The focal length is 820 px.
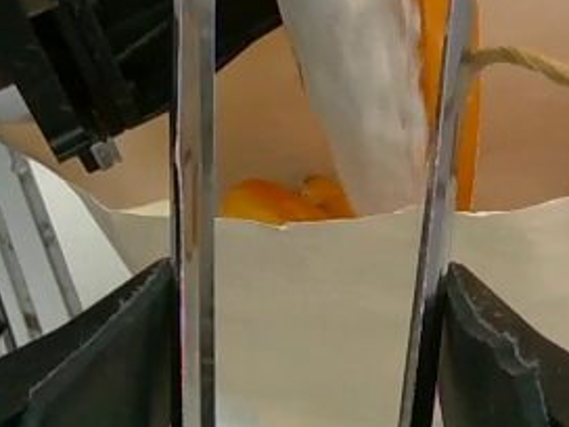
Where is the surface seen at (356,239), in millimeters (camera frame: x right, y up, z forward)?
(21, -7, 238)

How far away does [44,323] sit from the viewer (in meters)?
0.577

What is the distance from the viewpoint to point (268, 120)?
37.0cm

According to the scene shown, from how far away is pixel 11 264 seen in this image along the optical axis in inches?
23.88

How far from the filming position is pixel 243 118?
1.196 feet

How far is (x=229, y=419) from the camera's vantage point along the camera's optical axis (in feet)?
1.676

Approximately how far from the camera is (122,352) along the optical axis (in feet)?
0.369

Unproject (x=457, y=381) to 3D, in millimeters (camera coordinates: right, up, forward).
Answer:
(26, -25, 121)

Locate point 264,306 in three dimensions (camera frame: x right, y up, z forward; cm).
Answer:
(-0.6, -3.2, 28.2)

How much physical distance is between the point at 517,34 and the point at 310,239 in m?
0.179

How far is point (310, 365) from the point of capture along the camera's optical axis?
1.148 feet

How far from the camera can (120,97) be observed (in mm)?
237

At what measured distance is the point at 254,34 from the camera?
0.881 feet
